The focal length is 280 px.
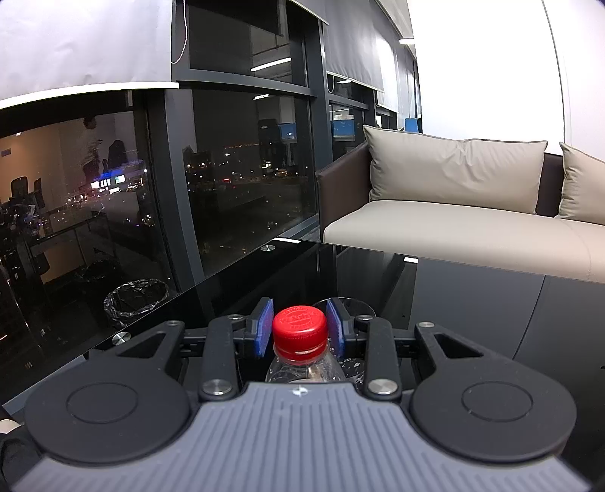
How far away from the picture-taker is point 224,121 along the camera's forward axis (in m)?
1.643

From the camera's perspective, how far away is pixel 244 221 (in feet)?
6.434

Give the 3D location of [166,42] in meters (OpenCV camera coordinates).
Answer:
(-0.572, -0.847, 0.880)

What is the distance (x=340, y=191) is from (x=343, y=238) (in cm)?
26.4

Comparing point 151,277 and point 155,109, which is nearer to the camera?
point 155,109

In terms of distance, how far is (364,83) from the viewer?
9.661 feet

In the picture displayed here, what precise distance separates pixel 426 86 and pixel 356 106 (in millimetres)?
1946

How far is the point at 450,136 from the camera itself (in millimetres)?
1462

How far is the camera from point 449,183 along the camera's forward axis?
1269mm

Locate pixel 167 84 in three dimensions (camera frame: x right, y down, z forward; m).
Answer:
(-0.563, -0.663, 0.962)

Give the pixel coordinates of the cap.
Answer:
[300, 325]

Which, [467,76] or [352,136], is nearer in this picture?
[467,76]

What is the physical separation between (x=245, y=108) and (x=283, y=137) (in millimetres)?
493

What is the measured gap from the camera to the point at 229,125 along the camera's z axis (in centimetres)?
169.4

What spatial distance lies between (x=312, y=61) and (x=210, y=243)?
1880 mm

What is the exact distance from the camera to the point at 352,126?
3.391m

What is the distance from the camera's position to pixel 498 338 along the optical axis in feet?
1.173

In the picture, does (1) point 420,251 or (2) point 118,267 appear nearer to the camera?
(1) point 420,251
